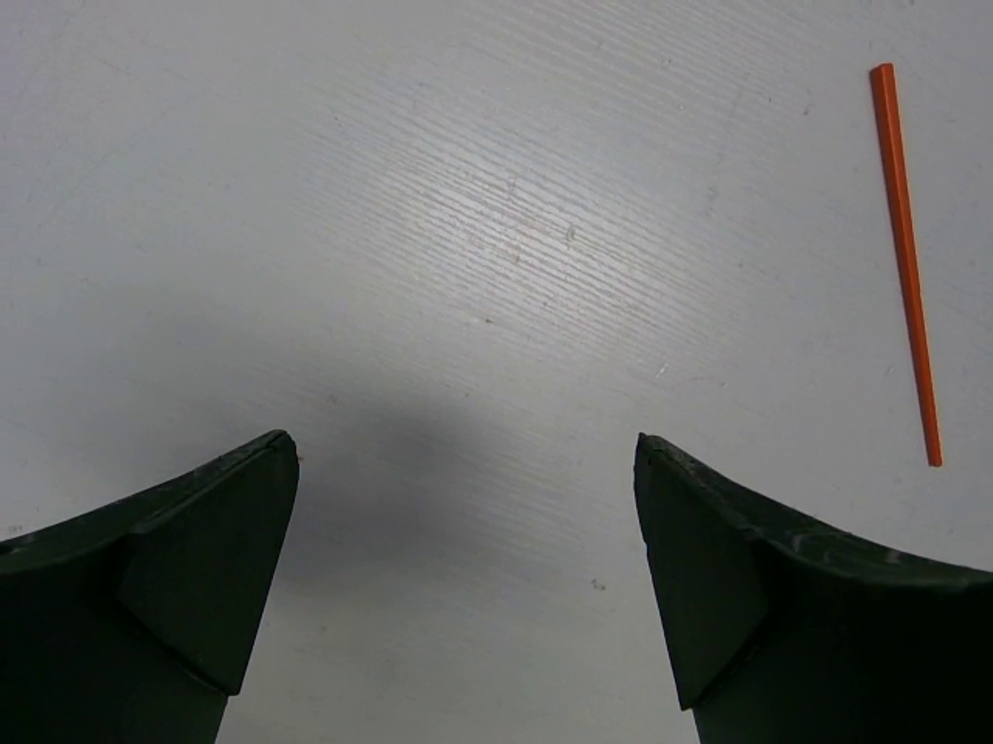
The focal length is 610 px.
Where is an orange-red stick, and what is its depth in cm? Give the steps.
Pixel: (903, 256)
Edges: (880, 64), (937, 467)
Apparent size = sqrt((937 - 880)^2 + (467 - 64)^2) = 407 px
True size: about 18.7 cm
Depth = focal length * true size / apparent size = 610 * 18.7 / 407 = 28.0 cm
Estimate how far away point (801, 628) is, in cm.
6.9
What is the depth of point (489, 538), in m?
0.274
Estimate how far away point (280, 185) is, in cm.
24.9
